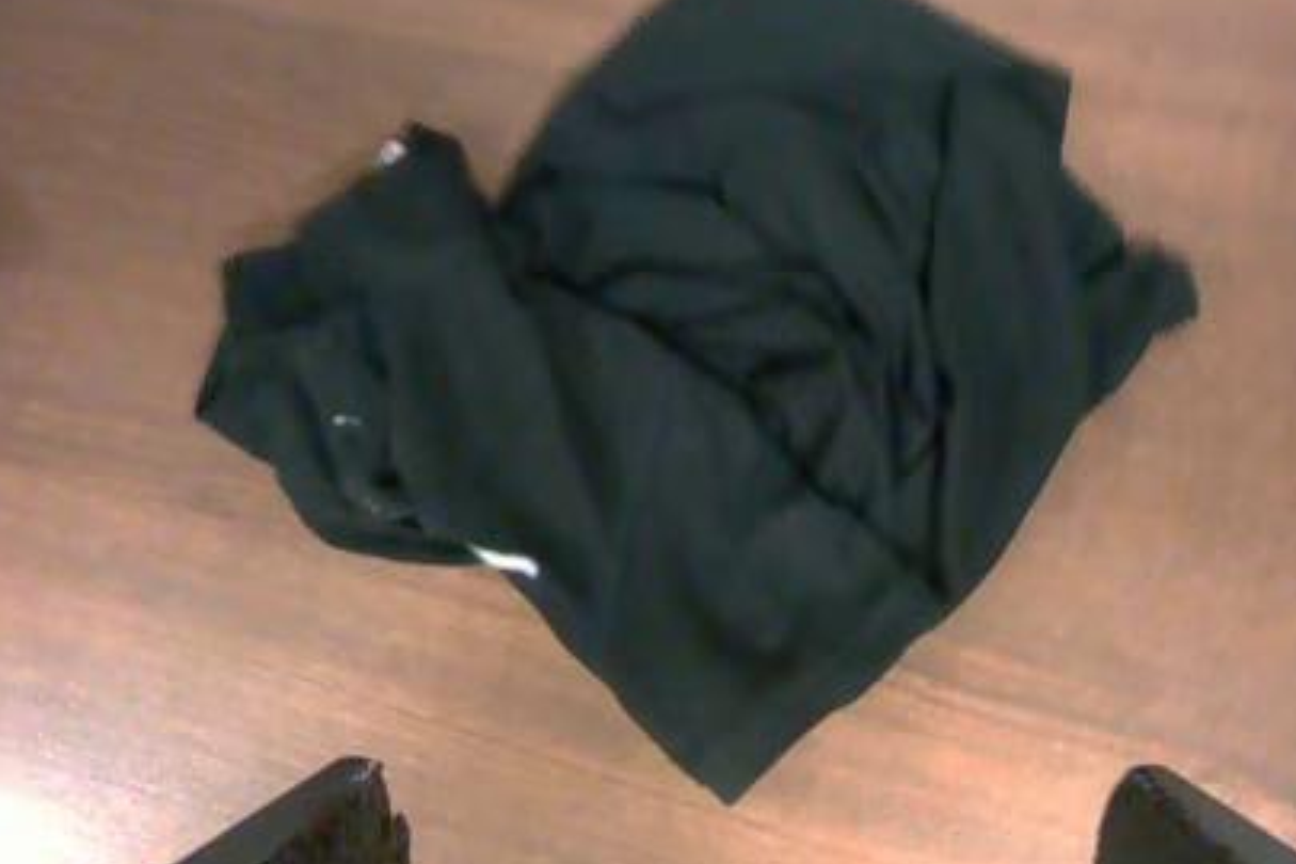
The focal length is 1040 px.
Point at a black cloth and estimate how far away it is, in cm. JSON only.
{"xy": [708, 376], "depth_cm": 47.9}
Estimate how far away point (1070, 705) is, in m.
0.45
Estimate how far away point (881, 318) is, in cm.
49.1
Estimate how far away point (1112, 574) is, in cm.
46.6
